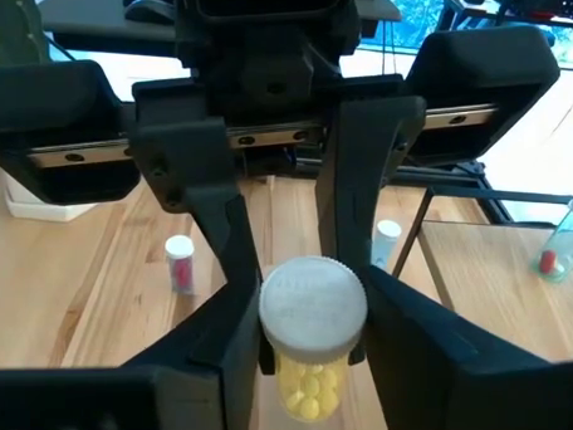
Operator: I'm trying to tell which is farther from the camera, the point at (254, 52) or the point at (518, 9).
Robot: The point at (518, 9)
Operator: From where this photo was taken, how far away is the point at (8, 325)? Round it.
Robot: Approximately 0.37 meters
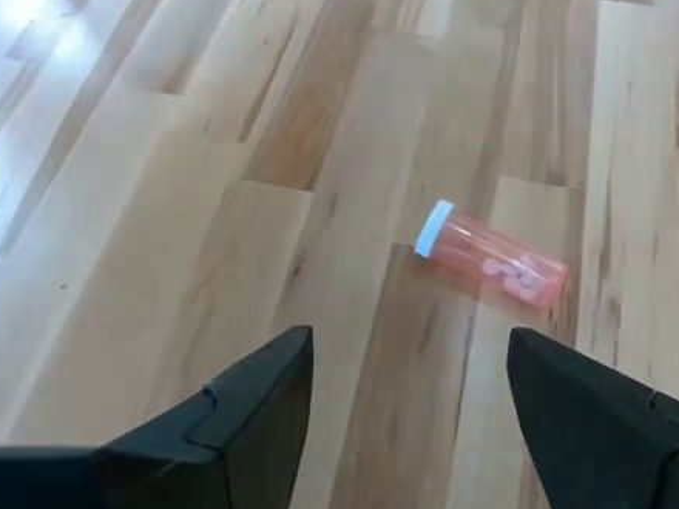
Operator: I'm trying to tell which is farther from the camera, the point at (207, 252) or the point at (338, 375).
Robot: The point at (207, 252)
Operator: From where this photo was taken, how far away is the point at (150, 104)? Round it.
Robot: Approximately 0.28 meters
